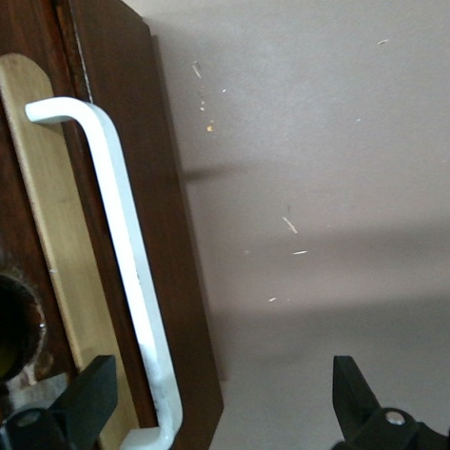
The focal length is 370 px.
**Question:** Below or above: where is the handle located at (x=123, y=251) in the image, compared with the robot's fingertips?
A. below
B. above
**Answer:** B. above

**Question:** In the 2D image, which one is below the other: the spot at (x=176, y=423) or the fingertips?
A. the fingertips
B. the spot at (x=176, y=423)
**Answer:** B. the spot at (x=176, y=423)

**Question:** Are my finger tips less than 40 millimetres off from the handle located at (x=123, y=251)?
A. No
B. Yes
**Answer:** A. No

